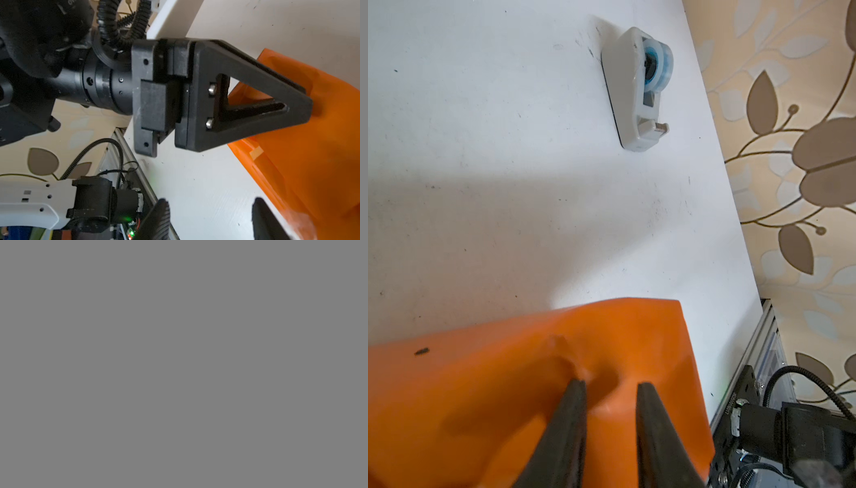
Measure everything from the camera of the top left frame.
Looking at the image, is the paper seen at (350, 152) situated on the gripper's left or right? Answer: Right
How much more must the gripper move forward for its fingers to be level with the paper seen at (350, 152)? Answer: 1.0 inches
